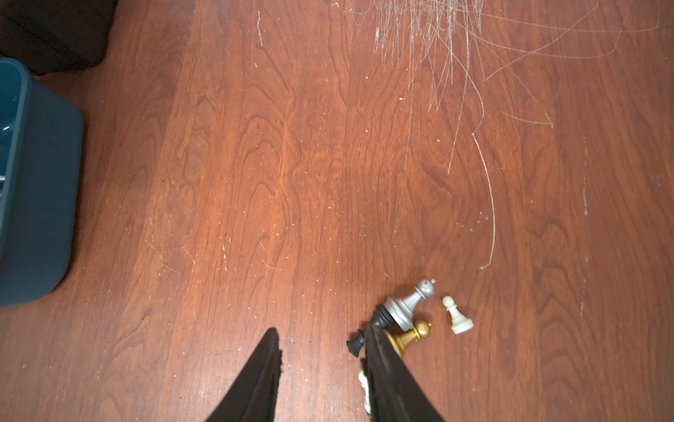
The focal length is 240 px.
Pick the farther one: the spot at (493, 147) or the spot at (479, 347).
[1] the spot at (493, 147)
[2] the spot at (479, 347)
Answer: [1]
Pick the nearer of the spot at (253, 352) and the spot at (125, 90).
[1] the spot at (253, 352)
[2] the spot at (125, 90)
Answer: [1]
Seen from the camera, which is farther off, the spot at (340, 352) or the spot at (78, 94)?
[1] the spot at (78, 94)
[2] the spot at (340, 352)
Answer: [1]
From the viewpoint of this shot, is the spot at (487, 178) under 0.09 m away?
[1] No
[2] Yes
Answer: [1]
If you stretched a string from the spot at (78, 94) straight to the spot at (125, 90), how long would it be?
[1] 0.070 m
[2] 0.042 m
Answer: [1]
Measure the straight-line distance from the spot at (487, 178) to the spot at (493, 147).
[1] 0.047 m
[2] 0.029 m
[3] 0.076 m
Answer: [2]
